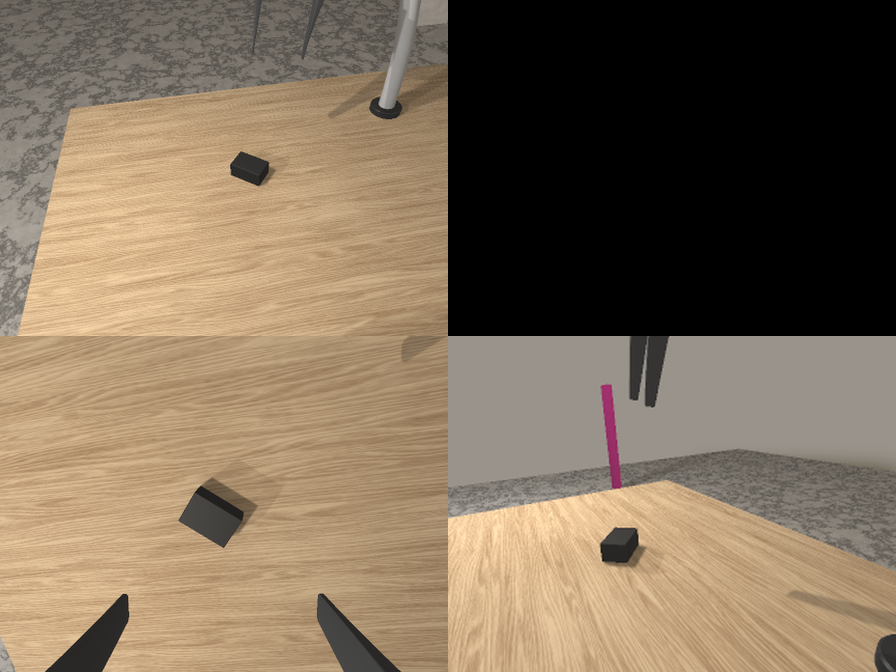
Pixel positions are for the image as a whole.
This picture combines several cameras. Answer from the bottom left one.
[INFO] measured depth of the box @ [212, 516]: 0.420 m
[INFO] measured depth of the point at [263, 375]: 0.392 m
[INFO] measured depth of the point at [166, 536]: 0.487 m
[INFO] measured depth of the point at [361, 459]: 0.408 m
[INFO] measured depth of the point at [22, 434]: 0.465 m
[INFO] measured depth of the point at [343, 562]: 0.458 m
